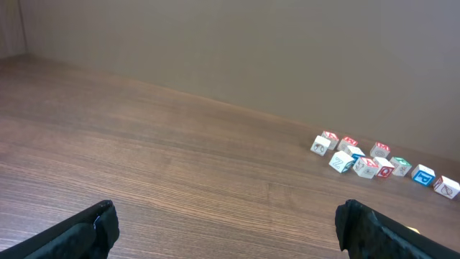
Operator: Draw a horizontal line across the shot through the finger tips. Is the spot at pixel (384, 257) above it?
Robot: No.
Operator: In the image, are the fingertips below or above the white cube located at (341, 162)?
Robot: Below.
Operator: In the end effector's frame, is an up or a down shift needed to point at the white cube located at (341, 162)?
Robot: Down.
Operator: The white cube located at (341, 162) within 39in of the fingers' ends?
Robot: Yes.
